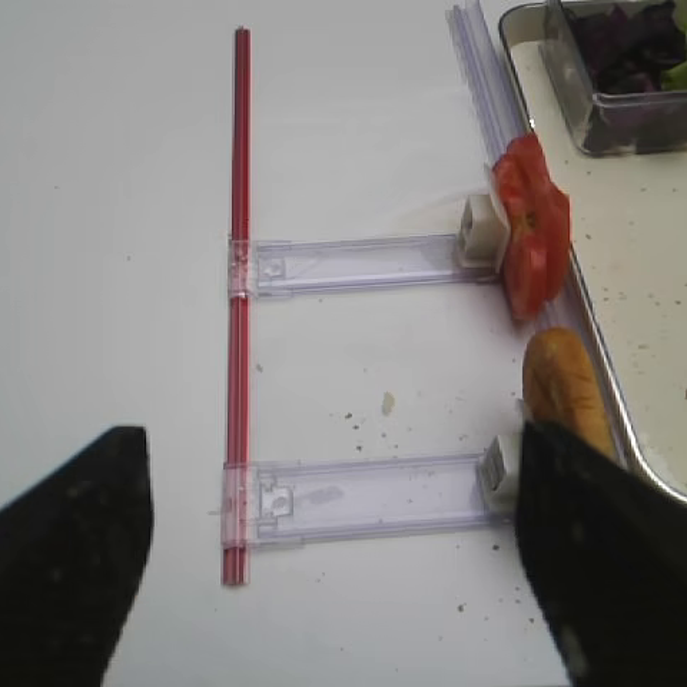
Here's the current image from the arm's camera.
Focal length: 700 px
Seen from the wrist camera, the tray @ <664, 229> is offset from the fingertips by 7.8 inches to the right.
The gripper's remaining advance to be level with the tray @ <664, 229> is 11.7 inches.
